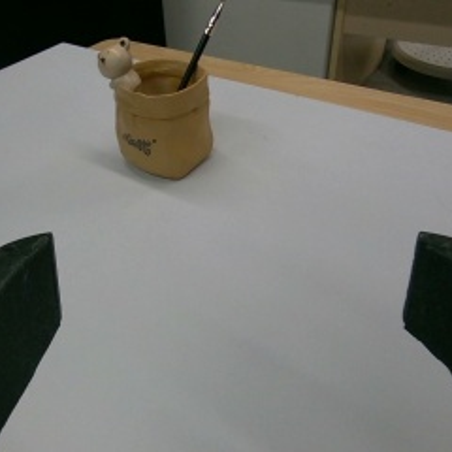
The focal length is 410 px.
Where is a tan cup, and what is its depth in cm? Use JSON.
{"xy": [162, 127], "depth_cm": 31.5}
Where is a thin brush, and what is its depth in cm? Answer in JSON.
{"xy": [200, 46], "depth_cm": 33.2}
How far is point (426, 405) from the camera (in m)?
0.195
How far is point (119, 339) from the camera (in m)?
0.236
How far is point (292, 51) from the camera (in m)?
1.491
